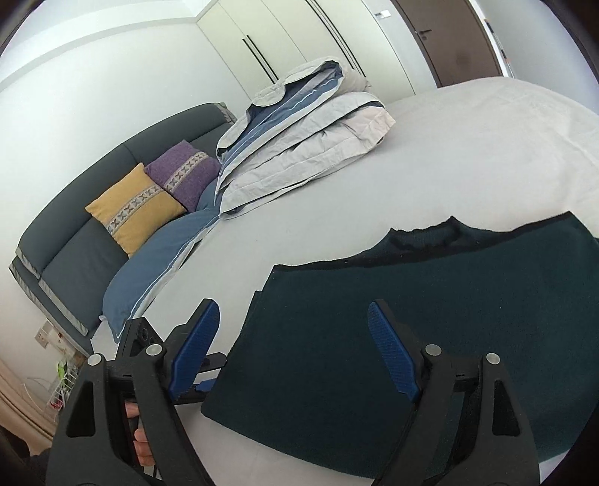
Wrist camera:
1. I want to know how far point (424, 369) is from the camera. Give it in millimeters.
66 millimeters.
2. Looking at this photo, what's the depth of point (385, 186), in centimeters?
43.8 centimeters.
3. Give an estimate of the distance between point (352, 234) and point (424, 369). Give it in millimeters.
332 millimeters.
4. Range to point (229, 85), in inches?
82.5 inches.
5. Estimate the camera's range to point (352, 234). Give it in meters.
0.386 meters.
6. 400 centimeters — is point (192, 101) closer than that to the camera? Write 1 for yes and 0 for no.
1
